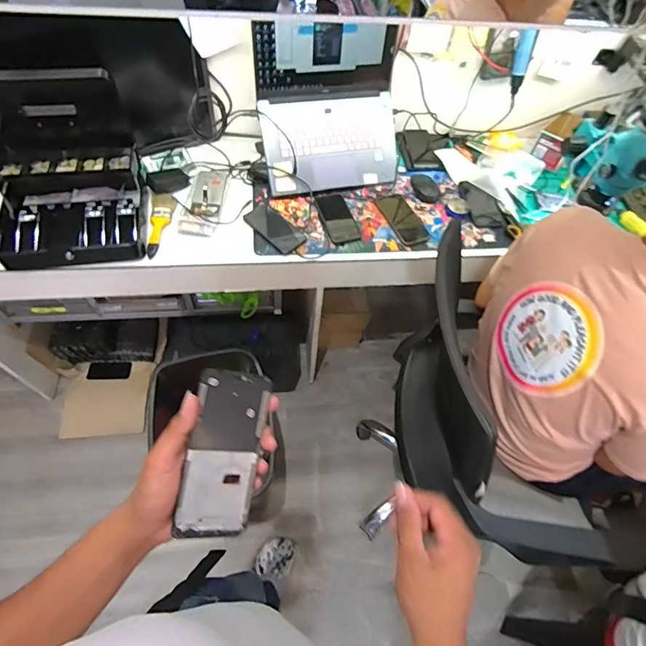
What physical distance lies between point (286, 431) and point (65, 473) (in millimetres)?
728

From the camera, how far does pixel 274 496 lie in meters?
1.37

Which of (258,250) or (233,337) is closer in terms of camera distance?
(258,250)

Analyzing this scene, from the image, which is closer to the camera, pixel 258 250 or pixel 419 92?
pixel 258 250

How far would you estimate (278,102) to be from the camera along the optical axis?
1013 mm

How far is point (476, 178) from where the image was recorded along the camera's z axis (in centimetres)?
115.8

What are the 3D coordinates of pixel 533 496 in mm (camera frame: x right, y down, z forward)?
(476, 392, 921)

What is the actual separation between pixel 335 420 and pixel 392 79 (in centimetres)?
111.1

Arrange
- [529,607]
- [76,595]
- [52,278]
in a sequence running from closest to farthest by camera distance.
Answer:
[76,595]
[52,278]
[529,607]

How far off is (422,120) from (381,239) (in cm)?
41.2

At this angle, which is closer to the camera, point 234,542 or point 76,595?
point 76,595

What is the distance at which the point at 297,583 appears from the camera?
1.28 meters

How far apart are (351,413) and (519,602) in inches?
30.89

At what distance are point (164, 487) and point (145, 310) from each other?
96.8 cm

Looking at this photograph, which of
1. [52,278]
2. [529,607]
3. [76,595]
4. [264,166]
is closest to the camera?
[76,595]

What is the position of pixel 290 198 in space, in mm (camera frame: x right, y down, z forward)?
(-85, -325, 1066)

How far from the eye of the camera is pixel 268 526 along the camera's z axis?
134.1cm

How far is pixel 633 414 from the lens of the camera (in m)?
0.65

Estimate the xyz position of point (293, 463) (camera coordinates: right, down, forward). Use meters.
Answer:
(-0.104, 0.496, 1.442)

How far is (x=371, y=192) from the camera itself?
43.43 inches

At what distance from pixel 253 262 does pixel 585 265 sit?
2.227 feet

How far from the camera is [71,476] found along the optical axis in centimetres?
131.9

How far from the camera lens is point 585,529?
2.720ft
